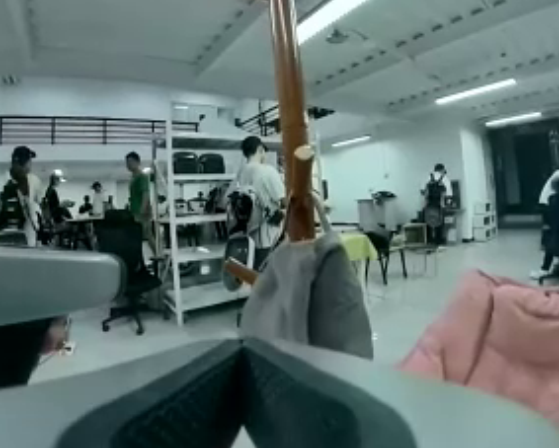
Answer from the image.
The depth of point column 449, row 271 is 3.74 metres.
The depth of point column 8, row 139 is 3.52 metres.
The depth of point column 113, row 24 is 2.06 metres.
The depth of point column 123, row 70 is 2.64 metres.
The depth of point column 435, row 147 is 4.79 metres.
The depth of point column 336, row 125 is 4.95 metres.
